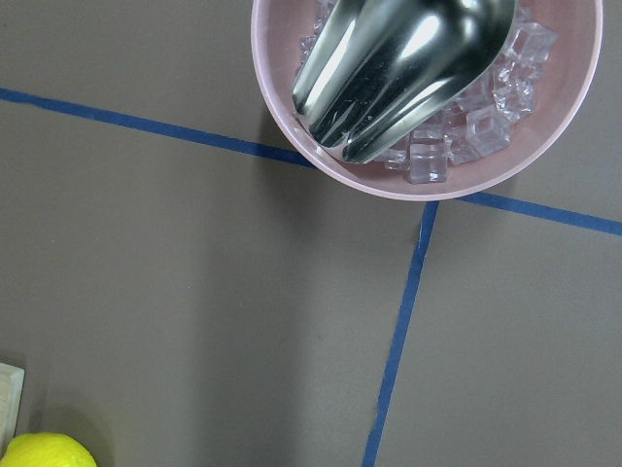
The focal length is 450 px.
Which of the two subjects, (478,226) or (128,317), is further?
(128,317)

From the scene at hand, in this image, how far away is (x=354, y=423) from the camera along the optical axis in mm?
374

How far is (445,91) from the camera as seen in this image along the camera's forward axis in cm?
27.4

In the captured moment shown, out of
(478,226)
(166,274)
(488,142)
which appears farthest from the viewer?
(166,274)

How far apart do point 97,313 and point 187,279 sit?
8.5 cm

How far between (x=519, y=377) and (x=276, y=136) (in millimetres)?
276

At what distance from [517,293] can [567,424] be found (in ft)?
0.38

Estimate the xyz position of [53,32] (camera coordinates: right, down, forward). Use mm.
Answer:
(-217, -168, 376)

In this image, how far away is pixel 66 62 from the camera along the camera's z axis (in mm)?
377

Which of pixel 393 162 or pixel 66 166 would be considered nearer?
pixel 393 162

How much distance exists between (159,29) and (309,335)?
280mm

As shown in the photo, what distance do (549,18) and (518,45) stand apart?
0.080 feet

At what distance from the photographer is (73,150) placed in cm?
38.1

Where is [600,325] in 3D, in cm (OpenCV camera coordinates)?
(22.8, 7.4, 35.4)

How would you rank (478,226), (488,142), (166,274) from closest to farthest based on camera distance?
(488,142)
(478,226)
(166,274)

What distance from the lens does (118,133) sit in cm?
37.7

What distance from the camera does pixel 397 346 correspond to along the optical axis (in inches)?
14.48

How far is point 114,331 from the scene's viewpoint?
38.7 centimetres

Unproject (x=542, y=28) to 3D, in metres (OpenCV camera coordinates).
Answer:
(0.151, -0.133, 0.293)

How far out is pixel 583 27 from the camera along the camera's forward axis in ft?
0.87

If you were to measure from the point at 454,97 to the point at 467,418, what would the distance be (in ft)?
0.84

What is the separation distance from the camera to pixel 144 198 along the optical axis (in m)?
0.38

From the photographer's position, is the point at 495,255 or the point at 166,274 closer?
the point at 495,255
